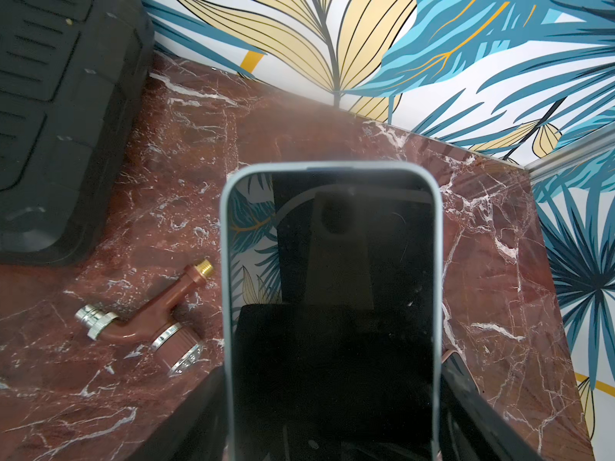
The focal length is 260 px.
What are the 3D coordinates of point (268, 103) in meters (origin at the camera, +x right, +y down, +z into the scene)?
(-0.056, -0.178, 0.393)

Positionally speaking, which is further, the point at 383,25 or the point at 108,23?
the point at 383,25

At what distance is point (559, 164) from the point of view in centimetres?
53.9

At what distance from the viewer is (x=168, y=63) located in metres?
0.362

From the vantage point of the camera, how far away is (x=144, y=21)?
0.302 meters

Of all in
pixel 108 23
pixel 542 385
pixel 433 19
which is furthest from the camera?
pixel 542 385

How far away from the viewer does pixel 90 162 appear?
24.3cm

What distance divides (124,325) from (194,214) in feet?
0.410

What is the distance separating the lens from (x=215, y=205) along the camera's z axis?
0.331 meters

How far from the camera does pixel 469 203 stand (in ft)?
1.556

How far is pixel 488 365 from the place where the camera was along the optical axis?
0.391 meters

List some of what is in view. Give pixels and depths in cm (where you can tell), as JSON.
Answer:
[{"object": "brown valve fitting", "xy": [143, 319], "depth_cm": 26.1}, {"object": "phone", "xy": [329, 279]}]

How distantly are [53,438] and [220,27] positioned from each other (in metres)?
0.437

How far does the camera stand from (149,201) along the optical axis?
311 millimetres

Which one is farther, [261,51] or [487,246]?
[487,246]

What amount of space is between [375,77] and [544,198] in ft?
1.744

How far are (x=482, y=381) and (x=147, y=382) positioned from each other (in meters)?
0.452

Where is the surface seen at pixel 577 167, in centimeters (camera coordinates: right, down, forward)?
(60.8, -13.2, 52.0)
